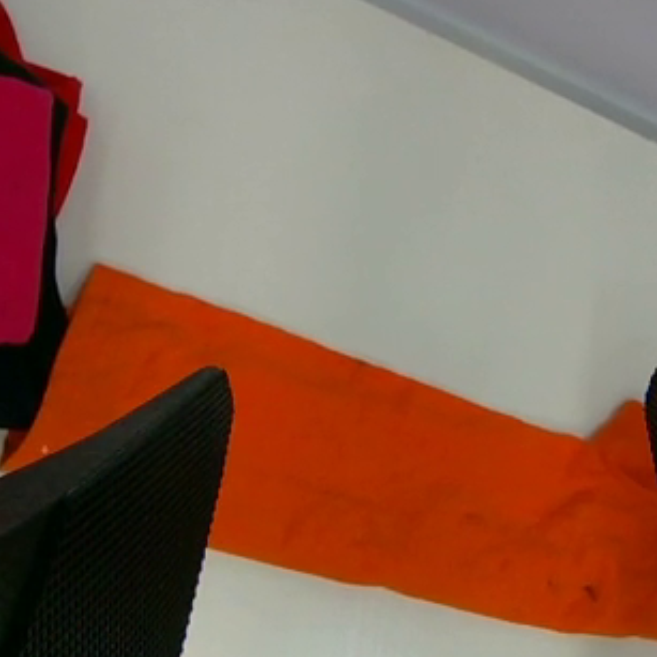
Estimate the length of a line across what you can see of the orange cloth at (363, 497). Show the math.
True size ≈ 14.0 cm
Edges: (343, 580), (395, 374)
Apparent size = sqrt((395 - 343)^2 + (580 - 374)^2) = 212 px
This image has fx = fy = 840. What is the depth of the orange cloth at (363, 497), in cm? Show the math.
Distance from the camera = focal length * true size / apparent size = 840 * 14.0 / 212 = 55.5 cm
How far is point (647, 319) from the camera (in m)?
0.726
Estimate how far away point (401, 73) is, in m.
0.676
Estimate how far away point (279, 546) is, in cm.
51.7
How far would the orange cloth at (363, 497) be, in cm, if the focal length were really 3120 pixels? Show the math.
Distance from the camera = focal length * true size / apparent size = 3120 * 14.0 / 212 = 206.0 cm
